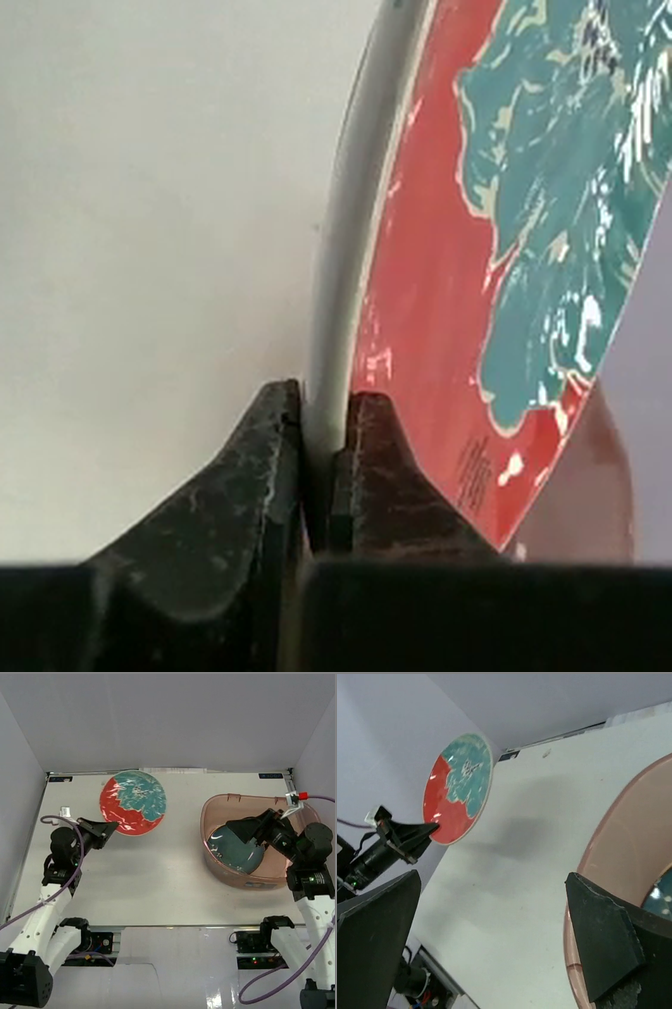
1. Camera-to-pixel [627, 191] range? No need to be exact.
235 millimetres.
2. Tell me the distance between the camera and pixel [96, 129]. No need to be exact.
Roughly 413 millimetres from the viewpoint.
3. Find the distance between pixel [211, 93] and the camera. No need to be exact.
The depth is 497 millimetres.
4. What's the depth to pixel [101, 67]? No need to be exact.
Maybe 416 millimetres.
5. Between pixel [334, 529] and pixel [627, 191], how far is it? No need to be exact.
Around 172 millimetres, point to point.
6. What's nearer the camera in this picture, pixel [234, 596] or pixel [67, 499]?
Going with pixel [234, 596].
